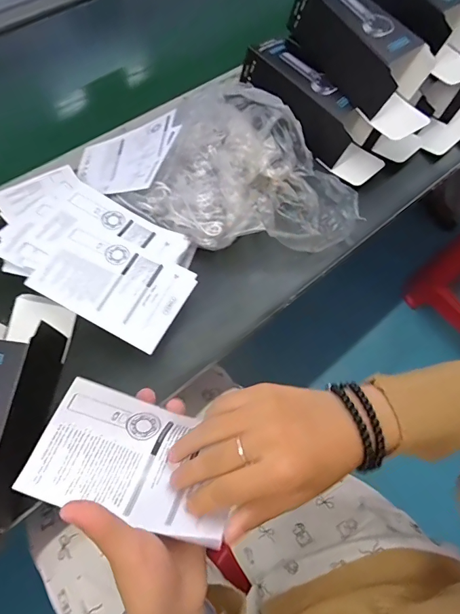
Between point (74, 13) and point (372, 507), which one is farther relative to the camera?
point (74, 13)

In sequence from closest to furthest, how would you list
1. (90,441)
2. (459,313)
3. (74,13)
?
(90,441) < (459,313) < (74,13)

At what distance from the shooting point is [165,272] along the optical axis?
397 mm

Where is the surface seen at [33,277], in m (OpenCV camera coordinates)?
(-0.192, -0.029, 0.377)

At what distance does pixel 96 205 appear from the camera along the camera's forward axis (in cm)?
42.1

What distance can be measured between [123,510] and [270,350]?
1.315 m

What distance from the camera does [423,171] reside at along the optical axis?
53.9cm

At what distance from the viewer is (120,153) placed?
1.545ft

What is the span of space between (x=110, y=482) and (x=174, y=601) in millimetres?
82

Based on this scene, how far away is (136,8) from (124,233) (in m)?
1.318

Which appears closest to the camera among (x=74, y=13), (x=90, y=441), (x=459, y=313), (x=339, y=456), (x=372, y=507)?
(x=339, y=456)

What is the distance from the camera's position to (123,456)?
0.917 ft

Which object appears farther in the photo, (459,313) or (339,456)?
(459,313)

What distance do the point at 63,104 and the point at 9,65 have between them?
214mm

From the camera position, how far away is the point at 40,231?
403 mm

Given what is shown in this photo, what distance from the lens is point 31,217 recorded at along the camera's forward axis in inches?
16.56

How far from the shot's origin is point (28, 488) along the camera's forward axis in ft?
0.829

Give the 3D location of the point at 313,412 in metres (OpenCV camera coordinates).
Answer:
(0.055, 0.069, 0.254)

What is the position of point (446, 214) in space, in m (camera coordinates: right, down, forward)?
(0.803, -0.341, 1.432)

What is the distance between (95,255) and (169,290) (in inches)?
3.36

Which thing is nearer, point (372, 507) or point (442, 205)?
point (372, 507)

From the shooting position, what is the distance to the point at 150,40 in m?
1.400

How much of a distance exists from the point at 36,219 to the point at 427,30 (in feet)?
1.832
